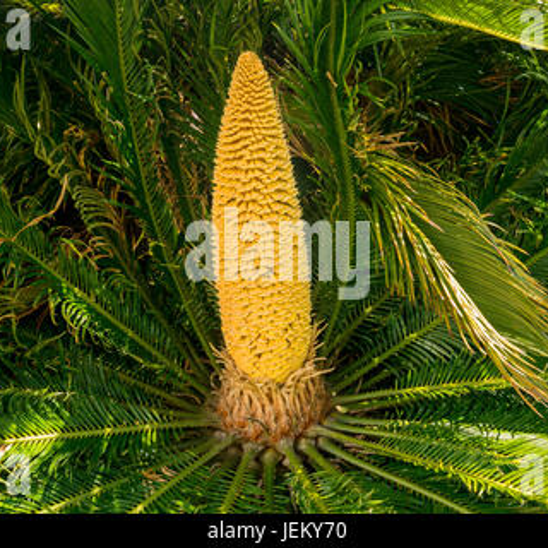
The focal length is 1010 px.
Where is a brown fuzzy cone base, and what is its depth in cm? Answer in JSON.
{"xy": [271, 403], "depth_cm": 135.9}
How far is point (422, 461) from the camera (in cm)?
123.9
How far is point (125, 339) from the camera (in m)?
1.38
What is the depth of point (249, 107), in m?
1.19
